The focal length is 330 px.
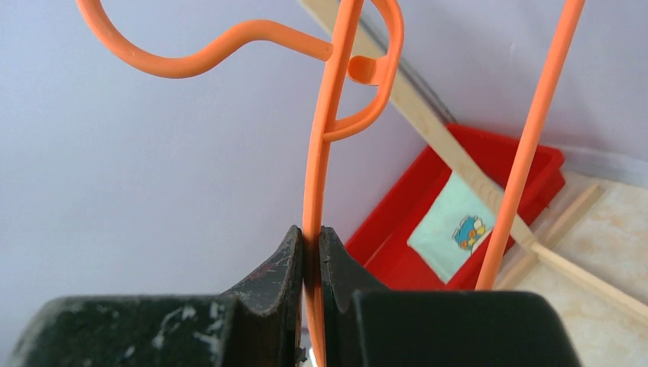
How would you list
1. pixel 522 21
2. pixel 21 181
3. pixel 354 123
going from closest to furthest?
pixel 354 123 → pixel 522 21 → pixel 21 181

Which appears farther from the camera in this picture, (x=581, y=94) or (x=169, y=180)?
(x=169, y=180)

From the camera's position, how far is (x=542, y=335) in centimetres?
3.1

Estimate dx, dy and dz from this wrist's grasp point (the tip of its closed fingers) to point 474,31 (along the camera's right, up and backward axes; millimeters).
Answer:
(234, 256, -351)

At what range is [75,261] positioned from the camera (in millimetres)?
594

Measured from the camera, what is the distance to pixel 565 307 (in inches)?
18.41

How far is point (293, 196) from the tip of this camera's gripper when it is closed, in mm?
570

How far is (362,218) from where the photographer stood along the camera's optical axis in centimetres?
80.4

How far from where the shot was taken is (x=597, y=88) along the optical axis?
0.444 m

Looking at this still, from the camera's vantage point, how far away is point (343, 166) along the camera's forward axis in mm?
743

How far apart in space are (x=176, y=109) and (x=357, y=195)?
423 millimetres

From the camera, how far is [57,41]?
0.501m

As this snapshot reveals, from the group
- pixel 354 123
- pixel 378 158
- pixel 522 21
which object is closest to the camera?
pixel 354 123

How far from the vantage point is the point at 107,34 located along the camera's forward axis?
0.370 ft

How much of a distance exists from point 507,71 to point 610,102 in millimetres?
144

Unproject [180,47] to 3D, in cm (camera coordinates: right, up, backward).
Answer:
(-24.8, 23.8, -56.6)

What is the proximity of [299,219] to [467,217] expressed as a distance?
348 mm

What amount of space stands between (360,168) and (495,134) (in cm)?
28.5

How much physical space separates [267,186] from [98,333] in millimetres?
665

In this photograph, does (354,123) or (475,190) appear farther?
(475,190)

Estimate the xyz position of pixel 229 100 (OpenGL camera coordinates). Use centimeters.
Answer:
(-17.7, 15.9, -61.6)

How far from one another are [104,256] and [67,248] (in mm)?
59

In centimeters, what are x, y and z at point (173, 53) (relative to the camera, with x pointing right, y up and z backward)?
(-26.0, 22.7, -56.4)

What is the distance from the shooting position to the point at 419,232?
714mm

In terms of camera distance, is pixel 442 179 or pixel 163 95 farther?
pixel 442 179

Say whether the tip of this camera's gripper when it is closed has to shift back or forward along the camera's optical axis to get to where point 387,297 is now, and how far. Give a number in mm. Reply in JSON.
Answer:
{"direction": "back", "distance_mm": 115}

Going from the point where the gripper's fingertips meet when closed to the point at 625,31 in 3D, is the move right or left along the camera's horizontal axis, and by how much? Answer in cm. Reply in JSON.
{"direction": "right", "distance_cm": 33.2}
